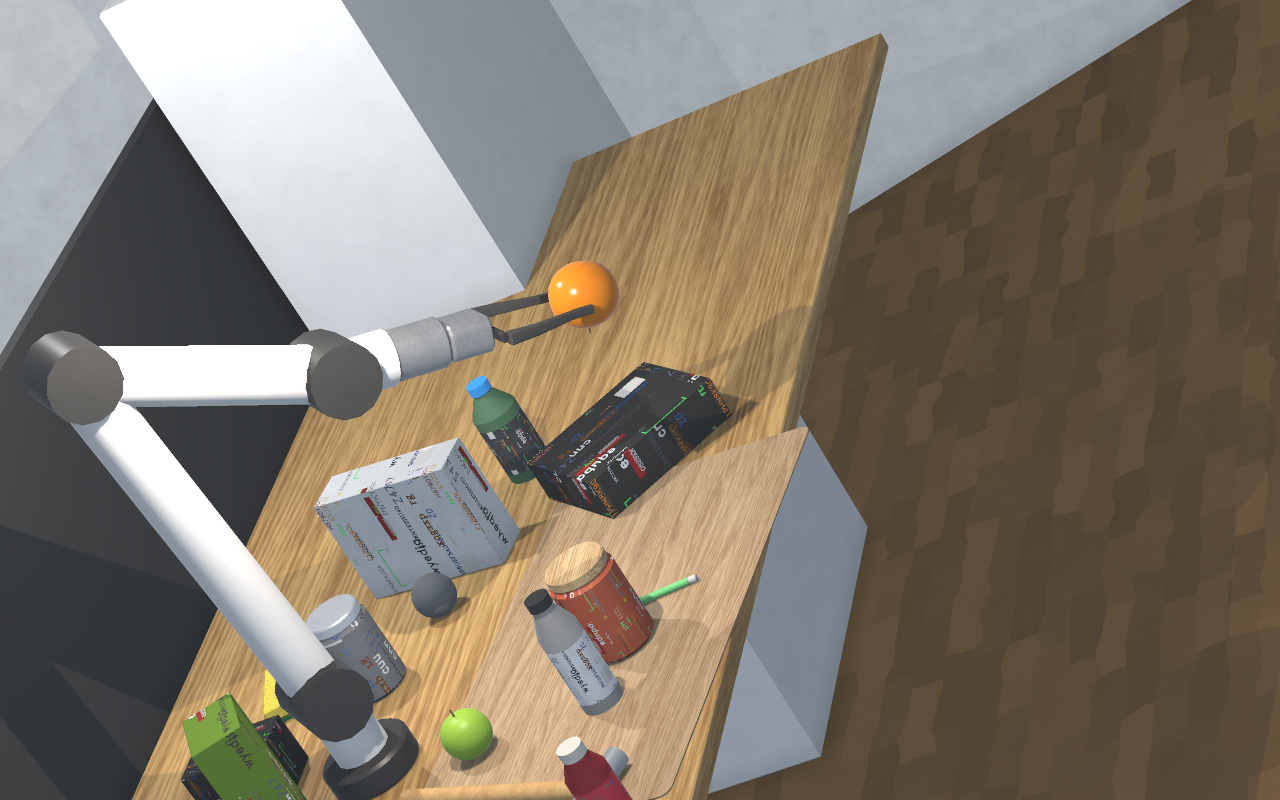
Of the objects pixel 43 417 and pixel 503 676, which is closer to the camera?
pixel 503 676

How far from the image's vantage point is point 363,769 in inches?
162.13

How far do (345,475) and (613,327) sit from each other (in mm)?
520

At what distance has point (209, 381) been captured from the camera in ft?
12.944

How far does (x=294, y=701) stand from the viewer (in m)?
4.089

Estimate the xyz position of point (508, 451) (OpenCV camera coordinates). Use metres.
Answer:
(-0.169, 0.066, 4.583)

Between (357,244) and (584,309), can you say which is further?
(357,244)

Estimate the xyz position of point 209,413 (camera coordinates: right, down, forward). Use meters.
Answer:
(-0.595, 0.019, 4.927)

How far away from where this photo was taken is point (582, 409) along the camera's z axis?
469.7 centimetres

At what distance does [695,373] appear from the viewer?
181.52 inches

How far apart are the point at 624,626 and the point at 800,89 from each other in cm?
137.1

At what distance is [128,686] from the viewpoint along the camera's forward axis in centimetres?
452.0

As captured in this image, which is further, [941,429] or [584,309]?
[941,429]

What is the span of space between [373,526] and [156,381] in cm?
61.5

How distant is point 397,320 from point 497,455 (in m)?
0.649

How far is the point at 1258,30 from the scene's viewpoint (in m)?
6.814

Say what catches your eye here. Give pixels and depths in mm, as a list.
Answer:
- bottle [504,429]: 4568 mm

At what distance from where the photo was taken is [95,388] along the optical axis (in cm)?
388.0
